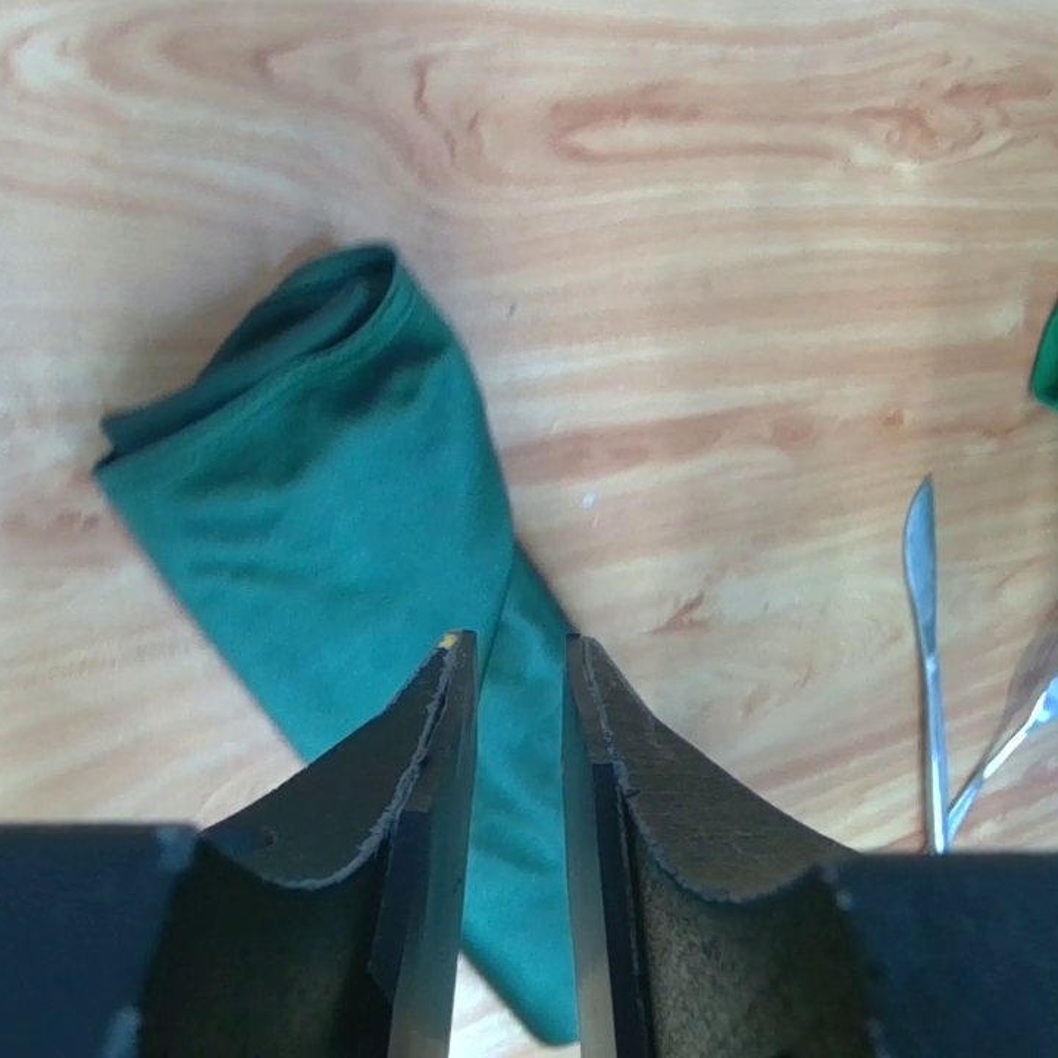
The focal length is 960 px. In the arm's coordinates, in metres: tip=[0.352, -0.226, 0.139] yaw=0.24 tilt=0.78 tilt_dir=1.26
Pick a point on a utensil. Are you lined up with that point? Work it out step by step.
Utensil: pixel (919, 526)
Going straight down, the gripper lands at: (320, 517)
Error right in the picture ≈ 0.240 m
Error up in the picture ≈ -0.028 m
Picture right, in the arm's axes = (cos(yaw), sin(yaw)) = (cos(0.24), sin(0.24)) = (0.971, 0.238)
Picture up, in the arm's axes = (-sin(yaw), cos(yaw)) = (-0.238, 0.971)
Move = error right · picture right + error up · picture up = 0.240 · (0.971, 0.238) + (-0.028) · (-0.238, 0.971) = (0.240, 0.030) m
New position = tip + move = (0.352, -0.226) + (0.240, 0.030) = (0.592, -0.196) m
Distance to move = √(0.240² + 0.030²) = 0.242 m
Lined up (within 0.02 m)? 0.242 ≥ 0.02, so no
